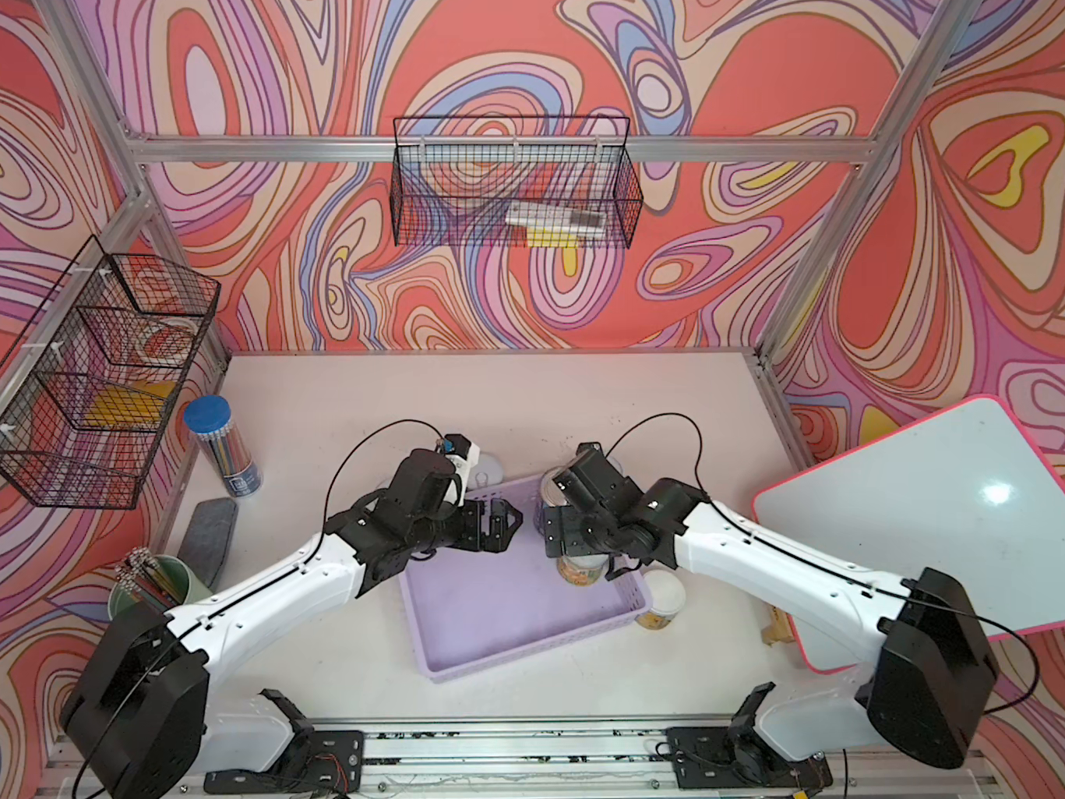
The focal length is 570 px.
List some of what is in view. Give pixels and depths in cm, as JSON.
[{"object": "blue lid pencil tube", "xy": [244, 477], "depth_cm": 97.1}]
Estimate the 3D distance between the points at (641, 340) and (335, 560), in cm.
91.3
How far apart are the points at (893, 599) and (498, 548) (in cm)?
39.9
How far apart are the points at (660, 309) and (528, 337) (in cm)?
27.9
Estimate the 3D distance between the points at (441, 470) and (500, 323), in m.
0.631
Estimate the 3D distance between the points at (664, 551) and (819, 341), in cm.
75.9
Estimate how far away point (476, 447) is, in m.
0.772
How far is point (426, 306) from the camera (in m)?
1.183
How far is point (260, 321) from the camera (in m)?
1.206
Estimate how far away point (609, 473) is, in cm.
64.4
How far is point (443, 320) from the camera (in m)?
1.210
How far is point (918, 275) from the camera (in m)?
0.850
